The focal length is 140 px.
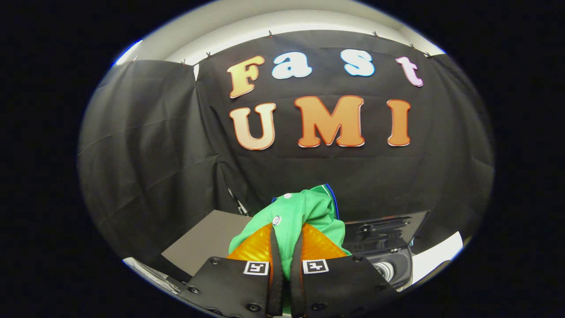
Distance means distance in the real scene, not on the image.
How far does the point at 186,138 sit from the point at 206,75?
63.9 centimetres

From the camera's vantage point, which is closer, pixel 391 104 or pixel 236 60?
pixel 391 104

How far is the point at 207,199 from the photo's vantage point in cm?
94.4

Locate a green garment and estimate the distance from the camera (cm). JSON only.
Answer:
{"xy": [304, 212], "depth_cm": 13.1}

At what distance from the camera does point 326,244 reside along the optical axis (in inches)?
3.55

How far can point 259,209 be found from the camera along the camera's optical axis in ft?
4.17

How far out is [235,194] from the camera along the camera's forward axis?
47.31 inches

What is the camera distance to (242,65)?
0.76 meters

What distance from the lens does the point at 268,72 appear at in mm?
760

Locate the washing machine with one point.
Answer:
[388, 247]

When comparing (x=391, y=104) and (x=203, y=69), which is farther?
(x=203, y=69)

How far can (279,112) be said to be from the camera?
84.1 cm

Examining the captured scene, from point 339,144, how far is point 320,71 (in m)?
0.54

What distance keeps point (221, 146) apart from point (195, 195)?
1.541ft

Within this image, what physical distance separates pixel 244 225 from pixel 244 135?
29.09 inches

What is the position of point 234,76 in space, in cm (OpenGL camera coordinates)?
(-36.8, 73.3, -80.3)

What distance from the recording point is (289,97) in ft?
2.59

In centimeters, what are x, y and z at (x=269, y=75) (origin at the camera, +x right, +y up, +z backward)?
(-10.4, 67.1, -76.6)
